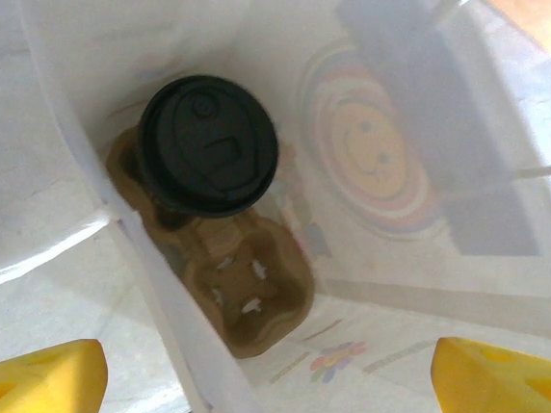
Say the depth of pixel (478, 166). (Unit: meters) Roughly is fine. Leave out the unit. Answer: 0.16
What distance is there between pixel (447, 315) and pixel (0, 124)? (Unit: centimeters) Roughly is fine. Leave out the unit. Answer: 37
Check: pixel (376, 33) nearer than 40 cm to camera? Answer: yes
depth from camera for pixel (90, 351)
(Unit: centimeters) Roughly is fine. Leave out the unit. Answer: 8
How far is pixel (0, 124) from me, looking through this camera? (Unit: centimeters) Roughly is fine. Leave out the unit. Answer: 31
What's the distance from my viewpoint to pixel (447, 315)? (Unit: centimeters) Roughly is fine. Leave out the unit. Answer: 21
